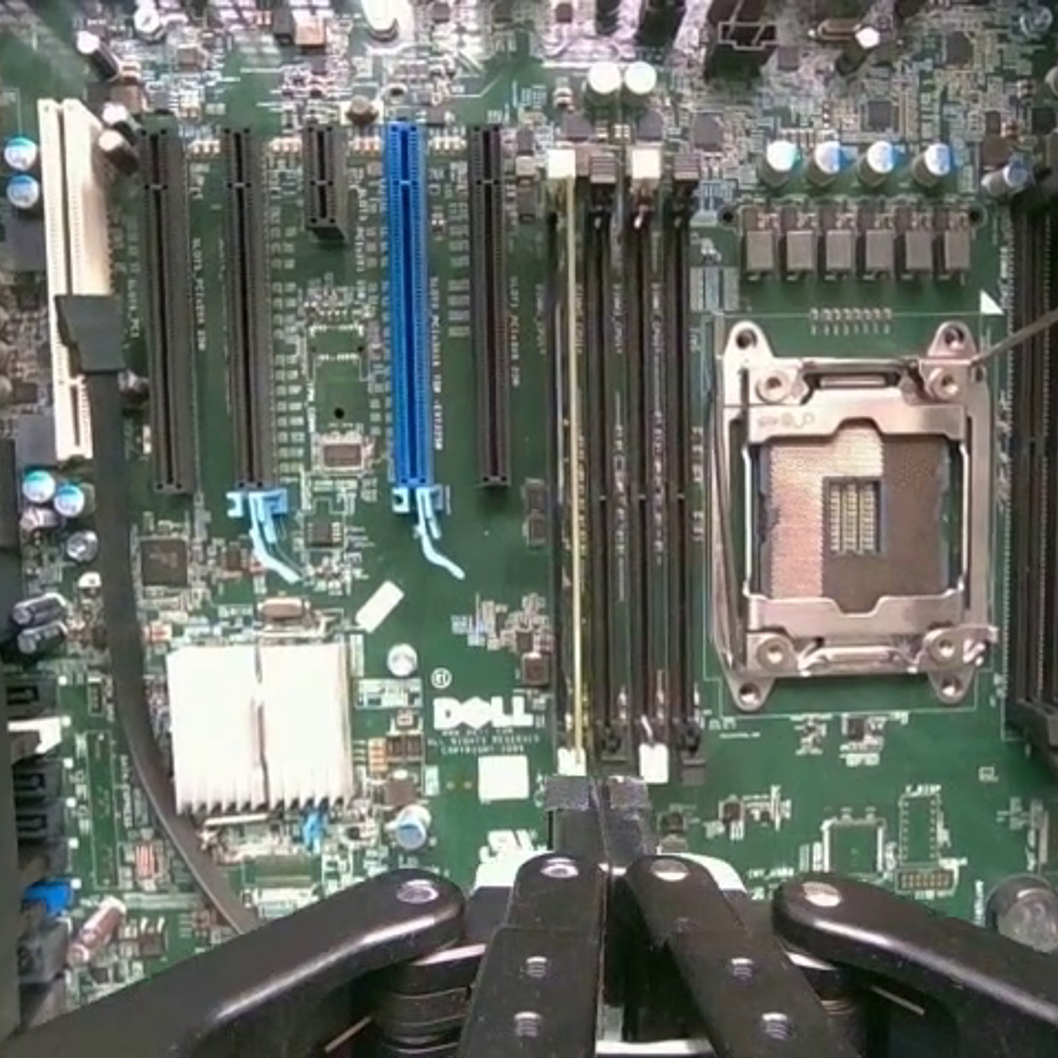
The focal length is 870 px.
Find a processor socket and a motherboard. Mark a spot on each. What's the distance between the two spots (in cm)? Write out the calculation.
Processor socket: at (851, 463), depth ≈ 22.9 cm
Motherboard: at (679, 329), depth ≈ 22.6 cm
Offset across the image ≈ 5.8 cm
Depth offset = 22.9 − 22.6 = 0.3 cm
Total distance = √(offset across the image² + depth offset²) = √(5.8² + 0.3²) = 5.8 cm
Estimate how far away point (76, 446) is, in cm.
21.2
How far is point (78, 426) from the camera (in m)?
0.211
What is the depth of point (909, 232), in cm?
22.2
